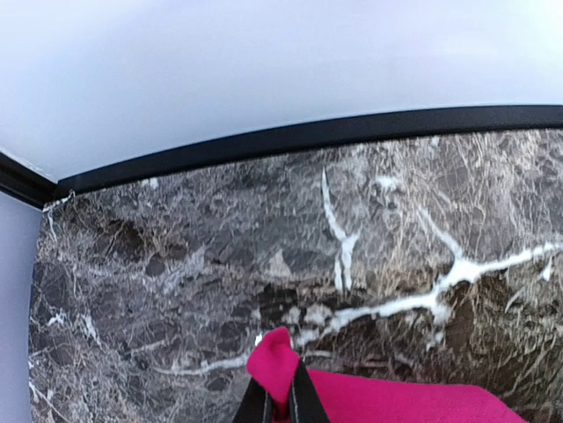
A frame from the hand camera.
depth to pixel (300,157): 7.4 inches
the back wall at (264,70) to pixel (145,267) dist: 5.9 inches
pixel (189,145) z-depth: 9.2 inches
pixel (31,331) to pixel (300,157) straight line: 11.4 inches
nearer to lens (pixel (274,231) / pixel (31,331)): pixel (274,231)
sensor-to-back wall at (264,70) distance: 6.7 inches
camera-to-pixel (145,267) distance: 7.6 inches
dist pixel (105,198) to pixel (274,231): 5.9 inches
